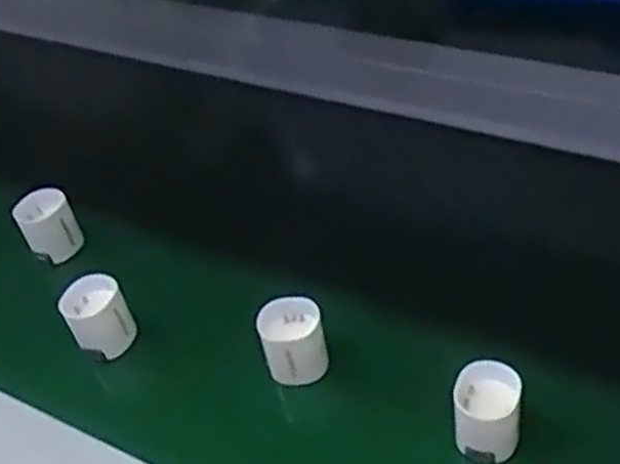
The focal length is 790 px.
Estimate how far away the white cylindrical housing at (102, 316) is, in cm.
42.4
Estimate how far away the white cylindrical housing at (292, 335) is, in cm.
39.3
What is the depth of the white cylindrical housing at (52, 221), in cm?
48.6
